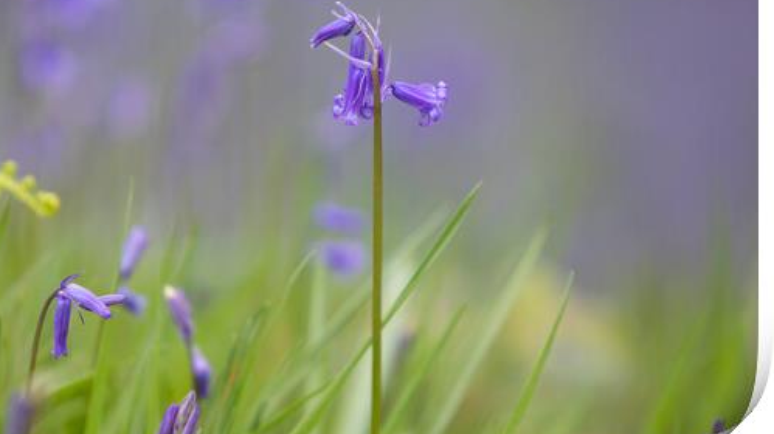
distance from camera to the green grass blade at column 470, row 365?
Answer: 56.9 cm.
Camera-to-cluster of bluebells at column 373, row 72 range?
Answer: 50.9 cm.
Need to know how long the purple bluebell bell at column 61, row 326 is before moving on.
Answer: 1.9 cm.
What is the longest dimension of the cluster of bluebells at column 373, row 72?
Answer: 4.2 cm.
